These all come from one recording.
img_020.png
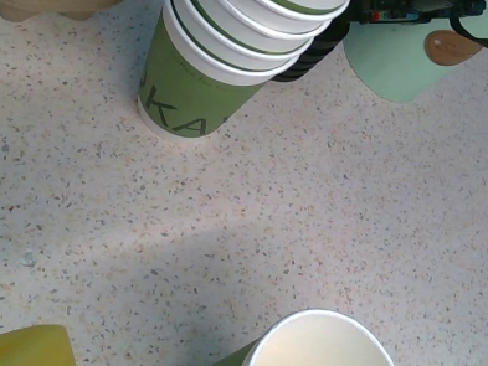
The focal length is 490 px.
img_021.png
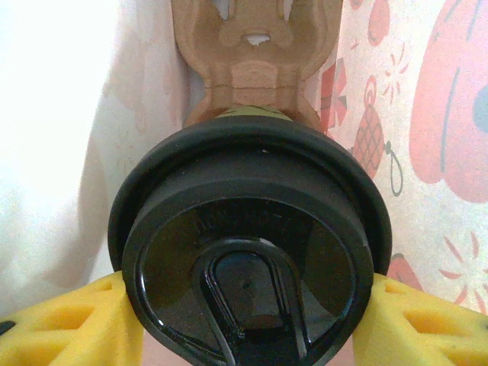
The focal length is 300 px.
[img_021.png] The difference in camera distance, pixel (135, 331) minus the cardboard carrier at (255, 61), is -11.4 cm.
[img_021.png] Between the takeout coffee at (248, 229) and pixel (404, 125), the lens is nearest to the takeout coffee at (248, 229).
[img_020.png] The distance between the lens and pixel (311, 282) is 35.8 cm.
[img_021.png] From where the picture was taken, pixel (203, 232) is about 7.6 cm away.
